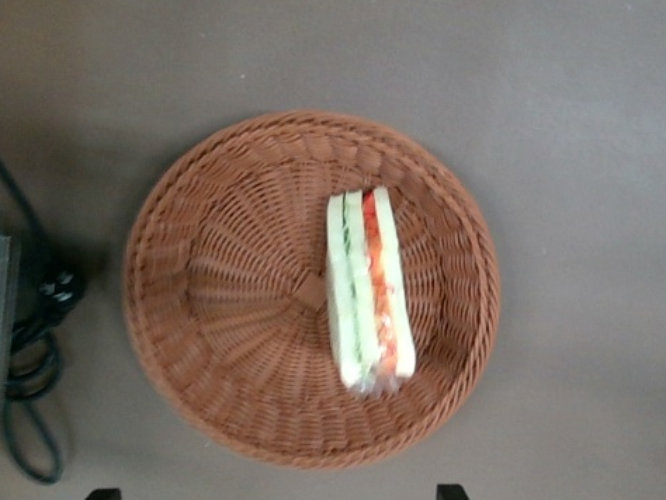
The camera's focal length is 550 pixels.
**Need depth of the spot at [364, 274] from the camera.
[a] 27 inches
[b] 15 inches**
[b]

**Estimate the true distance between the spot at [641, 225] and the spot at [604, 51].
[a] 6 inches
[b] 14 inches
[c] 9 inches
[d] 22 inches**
[a]

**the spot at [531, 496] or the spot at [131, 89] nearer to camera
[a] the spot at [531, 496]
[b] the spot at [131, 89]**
[b]

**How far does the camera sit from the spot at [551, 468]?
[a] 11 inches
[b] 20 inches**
[b]

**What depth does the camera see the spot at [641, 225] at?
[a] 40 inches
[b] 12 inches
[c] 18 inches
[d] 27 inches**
[c]

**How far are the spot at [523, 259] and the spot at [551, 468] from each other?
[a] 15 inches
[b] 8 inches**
[b]

